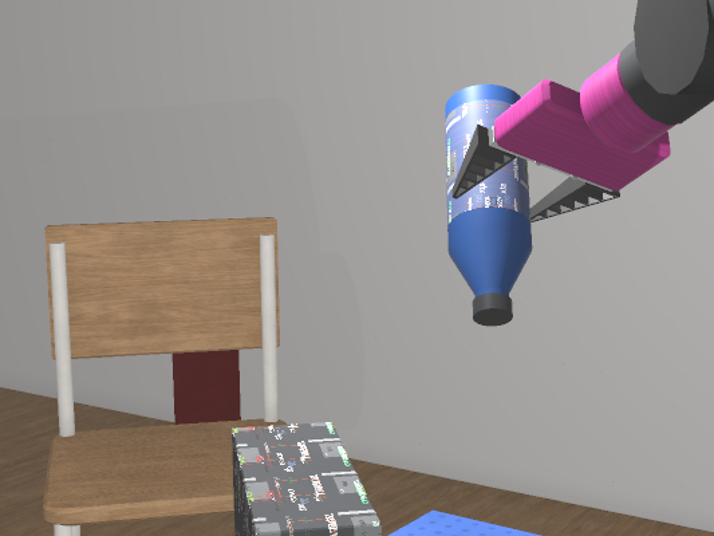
**Question:** The bottle @ <486, 208> is how far from the camera in cm?
**Answer:** 98.3 centimeters

**Question:** Can you tell how far the spot at <172, 245> is from the camera in cm?
**Answer:** 240.1 centimeters

**Question:** Depth to the spot at <417, 524>, please. [cm]
**Answer:** 116.4 centimeters

**Question:** How much distance separates the camera from the spot at <241, 316> in cm?
**Answer:** 244.9 centimeters

